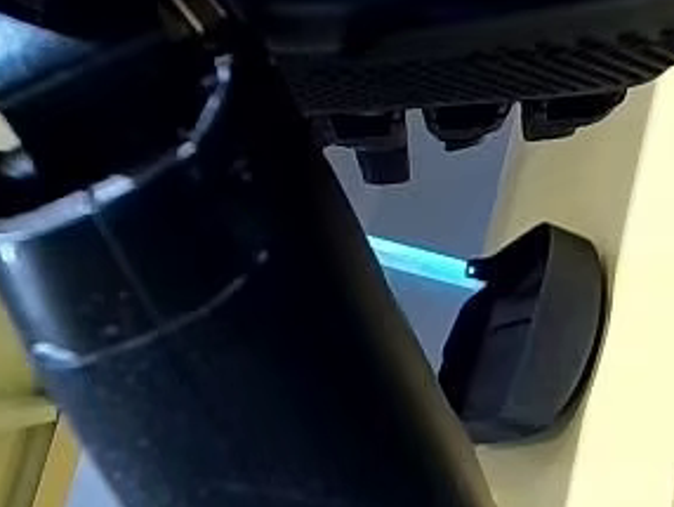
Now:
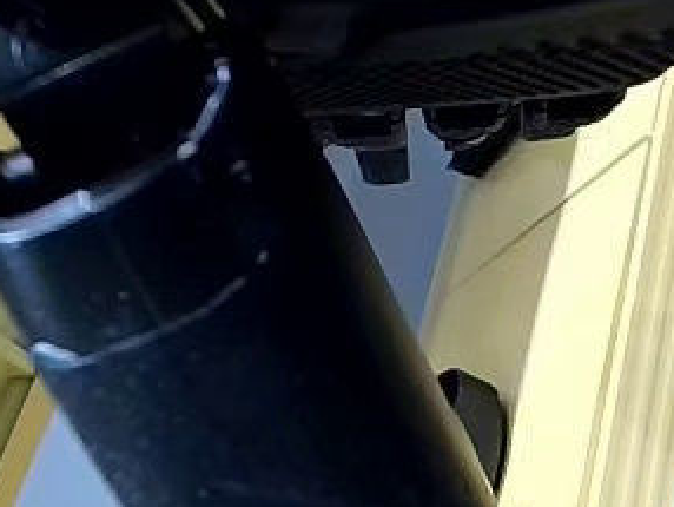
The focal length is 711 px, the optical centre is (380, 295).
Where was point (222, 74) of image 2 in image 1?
on the gripper
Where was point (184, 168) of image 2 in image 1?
on the gripper
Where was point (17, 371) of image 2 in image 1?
hidden
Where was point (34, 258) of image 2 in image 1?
on the gripper
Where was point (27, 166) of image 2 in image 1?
on the gripper
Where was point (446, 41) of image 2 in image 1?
on the gripper
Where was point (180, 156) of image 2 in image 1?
on the gripper
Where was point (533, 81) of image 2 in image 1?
on the gripper
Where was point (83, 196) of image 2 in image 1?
on the gripper
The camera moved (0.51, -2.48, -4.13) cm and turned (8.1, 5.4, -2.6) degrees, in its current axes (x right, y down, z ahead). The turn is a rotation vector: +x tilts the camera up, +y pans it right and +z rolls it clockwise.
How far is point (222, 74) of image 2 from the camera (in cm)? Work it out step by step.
In image 1: it moves with the camera, so can't triangulate
Depth ~ 5.9 cm
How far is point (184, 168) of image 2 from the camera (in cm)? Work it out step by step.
In image 1: it moves with the camera, so can't triangulate
Depth ~ 6.1 cm
